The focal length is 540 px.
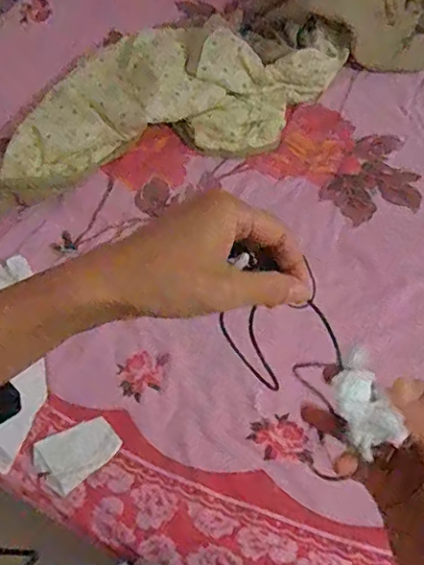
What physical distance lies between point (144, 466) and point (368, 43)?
3.950 feet

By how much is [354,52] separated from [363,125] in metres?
0.229

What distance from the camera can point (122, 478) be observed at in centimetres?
96.4

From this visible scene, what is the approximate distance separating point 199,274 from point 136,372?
788mm

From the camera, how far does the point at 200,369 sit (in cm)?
105.6

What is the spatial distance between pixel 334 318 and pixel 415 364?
0.578 feet

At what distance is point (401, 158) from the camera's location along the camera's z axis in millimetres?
1310

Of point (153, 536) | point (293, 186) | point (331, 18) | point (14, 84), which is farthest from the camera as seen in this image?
point (14, 84)

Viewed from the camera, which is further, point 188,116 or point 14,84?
point 14,84

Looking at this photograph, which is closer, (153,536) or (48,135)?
(153,536)

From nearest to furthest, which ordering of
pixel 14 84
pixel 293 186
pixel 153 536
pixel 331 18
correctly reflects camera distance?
1. pixel 153 536
2. pixel 293 186
3. pixel 331 18
4. pixel 14 84

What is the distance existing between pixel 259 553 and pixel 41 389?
0.472 meters

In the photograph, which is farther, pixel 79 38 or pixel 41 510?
pixel 79 38

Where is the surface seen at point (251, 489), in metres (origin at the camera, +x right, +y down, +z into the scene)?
(0.068, 0.354, 0.947)

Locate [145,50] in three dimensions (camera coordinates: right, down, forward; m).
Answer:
(-0.167, -0.580, 1.322)

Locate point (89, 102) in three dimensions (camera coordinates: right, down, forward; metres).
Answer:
(-0.300, -0.443, 1.305)

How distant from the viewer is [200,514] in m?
0.930

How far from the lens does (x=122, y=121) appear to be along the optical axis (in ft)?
4.240

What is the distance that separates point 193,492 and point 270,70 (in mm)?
985

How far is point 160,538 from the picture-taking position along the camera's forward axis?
0.921 metres

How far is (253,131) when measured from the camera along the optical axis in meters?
1.318

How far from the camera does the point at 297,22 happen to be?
1418mm

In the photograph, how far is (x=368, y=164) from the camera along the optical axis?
4.274ft
